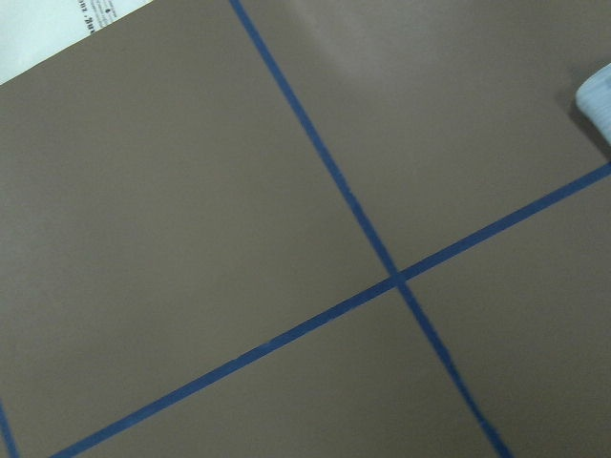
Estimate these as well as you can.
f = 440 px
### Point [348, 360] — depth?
0.391 m

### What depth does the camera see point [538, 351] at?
0.371 m

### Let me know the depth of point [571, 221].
0.388 m

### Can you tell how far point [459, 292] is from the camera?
0.390 m

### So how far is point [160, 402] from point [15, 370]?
0.155 m

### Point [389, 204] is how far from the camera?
0.414 m

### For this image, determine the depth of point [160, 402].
0.406 m

